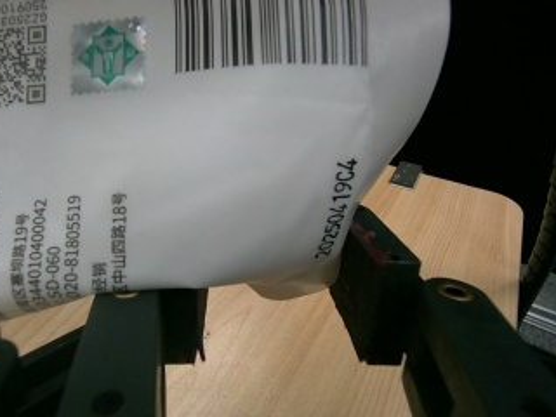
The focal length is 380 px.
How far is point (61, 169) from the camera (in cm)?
6.2
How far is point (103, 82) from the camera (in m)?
0.064
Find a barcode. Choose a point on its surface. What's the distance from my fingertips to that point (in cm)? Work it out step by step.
Where the fingertips would meet: at (263, 233), depth ≈ 11.4 cm
Barcode: at (231, 32), depth ≈ 6.4 cm
Forward = object depth - fingertip depth = 6.4 - 11.4 = -5.0 cm
Right of the fingertips ≈ -1.0 cm
Down from the fingertips ≈ -3.8 cm
Distance = √(forward² + right² + down²) = √((-5.0)² + (-1.0)² + (-3.8)²) = 6.4 cm
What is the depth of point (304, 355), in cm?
20.0
